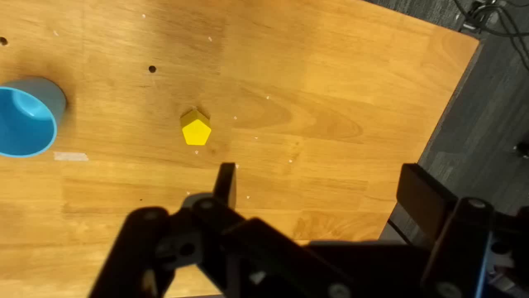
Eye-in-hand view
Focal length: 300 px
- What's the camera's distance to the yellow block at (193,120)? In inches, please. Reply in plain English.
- Relative to the camera, the yellow block at (193,120) sits at a depth of 16.7 inches.
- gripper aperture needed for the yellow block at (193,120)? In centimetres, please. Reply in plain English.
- The yellow block at (193,120) measures 3.9 centimetres across.
